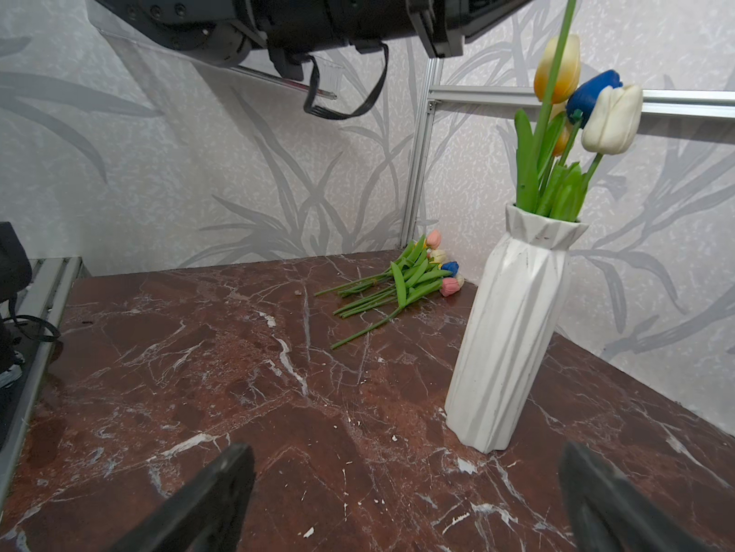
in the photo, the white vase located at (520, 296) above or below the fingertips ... above
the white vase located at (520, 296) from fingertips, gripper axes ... 108 mm to the right, 51 mm down, 180 mm forward
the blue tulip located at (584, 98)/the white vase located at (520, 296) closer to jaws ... the white vase
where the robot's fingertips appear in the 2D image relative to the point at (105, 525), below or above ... above
